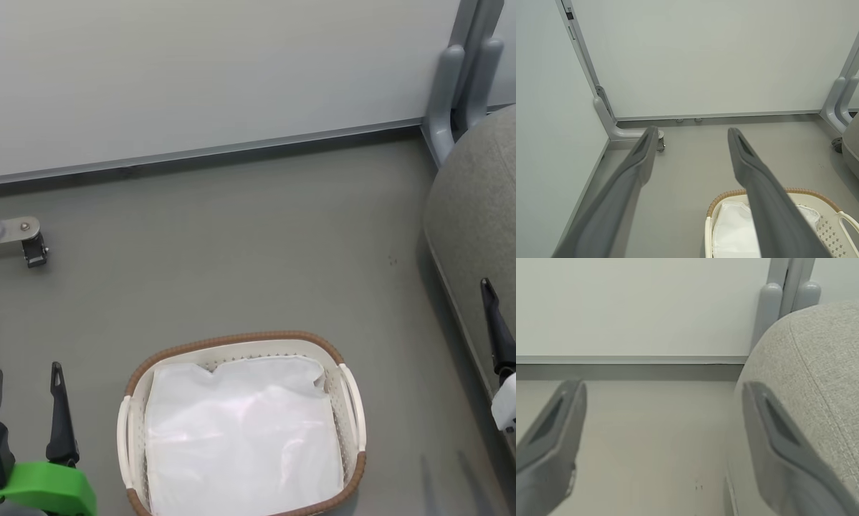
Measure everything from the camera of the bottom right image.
[request] Measure how far the spot at pixel (686, 368) and the spot at pixel (665, 277) are from each other. [inches] Return JSON.
[reply] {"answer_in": 9.8}
[request] What is the range offset of the spot at pixel (741, 290) behind the spot at pixel (559, 465)? [inches] Return JSON.
[reply] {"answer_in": 23.6}
[request] Is the spot at pixel (665, 277) farther from the camera than the spot at pixel (529, 393)? Return JSON.
[reply] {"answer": false}
[request] What's the distance to the spot at pixel (546, 263) from the camera position? [inches] Return JSON.
[reply] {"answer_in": 24.5}
[request] Would you say the spot at pixel (686, 368) sits under 70 in away from the camera? Return JSON.
[reply] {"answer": true}
